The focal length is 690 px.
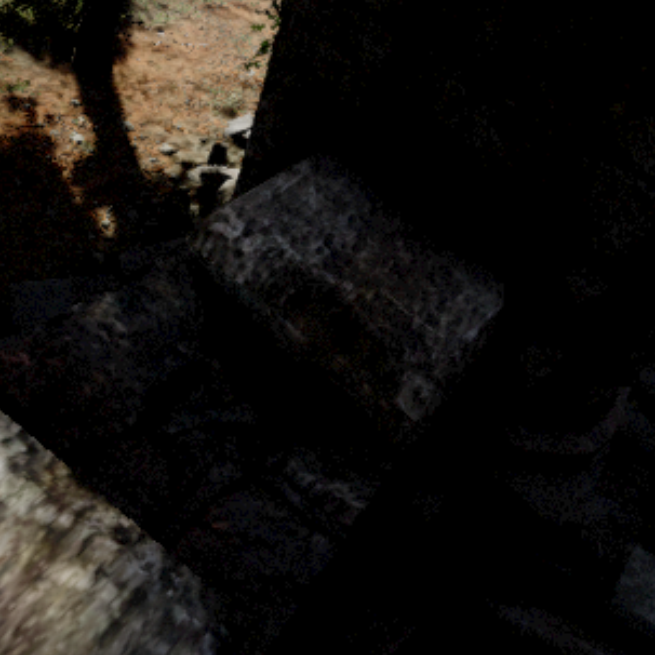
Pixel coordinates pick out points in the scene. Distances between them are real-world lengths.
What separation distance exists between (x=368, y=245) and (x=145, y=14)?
24.2ft

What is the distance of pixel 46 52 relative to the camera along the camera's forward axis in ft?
22.9

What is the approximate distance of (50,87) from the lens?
21.8 feet

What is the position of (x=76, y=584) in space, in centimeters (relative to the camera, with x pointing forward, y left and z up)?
(116, 36, -36)

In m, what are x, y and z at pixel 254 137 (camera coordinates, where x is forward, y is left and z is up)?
(2.41, 0.26, 0.69)

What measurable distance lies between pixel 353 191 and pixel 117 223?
4130 mm

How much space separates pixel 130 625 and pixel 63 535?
17 centimetres

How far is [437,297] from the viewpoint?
1.93 m

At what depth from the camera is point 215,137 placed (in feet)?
22.7

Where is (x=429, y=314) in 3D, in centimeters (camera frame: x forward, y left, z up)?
(188, -28, 5)

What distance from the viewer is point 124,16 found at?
296 inches

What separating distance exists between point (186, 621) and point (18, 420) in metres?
0.57

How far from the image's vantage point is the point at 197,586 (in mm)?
1237

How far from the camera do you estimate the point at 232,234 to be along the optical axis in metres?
1.84

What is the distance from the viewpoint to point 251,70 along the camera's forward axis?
7892 mm

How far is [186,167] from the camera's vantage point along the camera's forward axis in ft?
21.3
